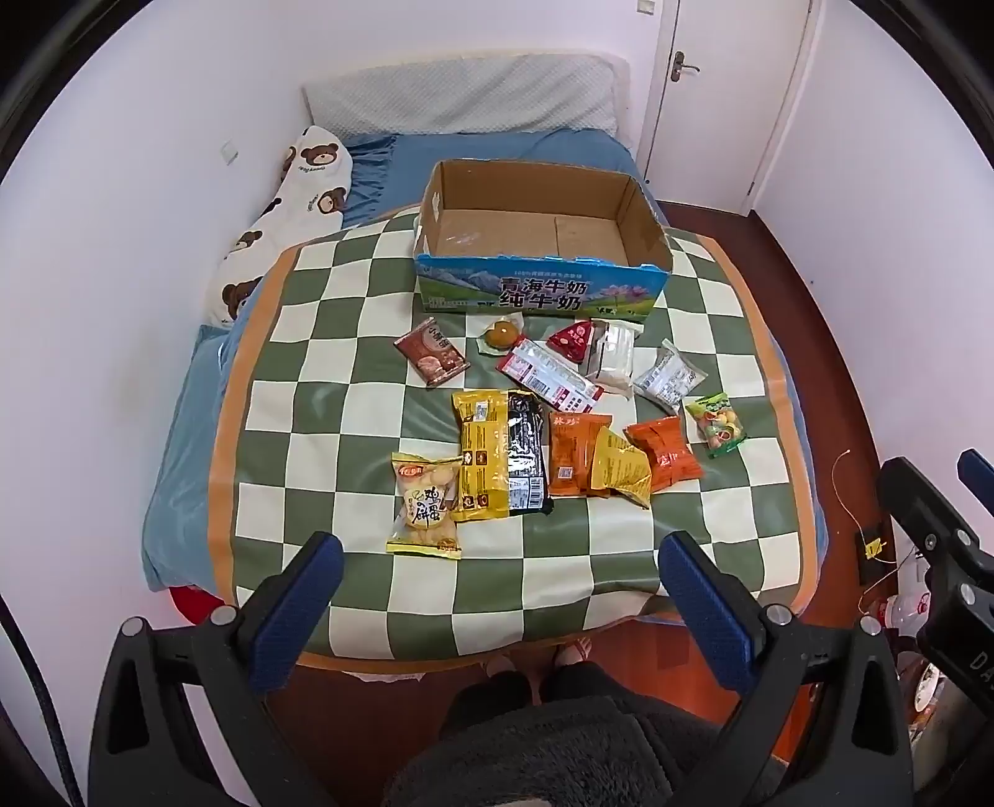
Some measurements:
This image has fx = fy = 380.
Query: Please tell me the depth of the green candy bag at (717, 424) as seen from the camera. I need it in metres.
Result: 0.434 metres.
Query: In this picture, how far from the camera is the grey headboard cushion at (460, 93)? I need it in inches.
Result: 45.9 inches.
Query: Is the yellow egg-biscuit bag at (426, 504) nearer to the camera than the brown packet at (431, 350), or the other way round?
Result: The yellow egg-biscuit bag.
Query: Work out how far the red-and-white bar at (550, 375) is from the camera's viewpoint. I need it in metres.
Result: 0.455 metres.
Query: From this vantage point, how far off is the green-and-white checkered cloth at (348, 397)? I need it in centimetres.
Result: 43.4 centimetres.
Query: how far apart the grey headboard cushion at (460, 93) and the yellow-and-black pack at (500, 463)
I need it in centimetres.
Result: 162.2 centimetres.
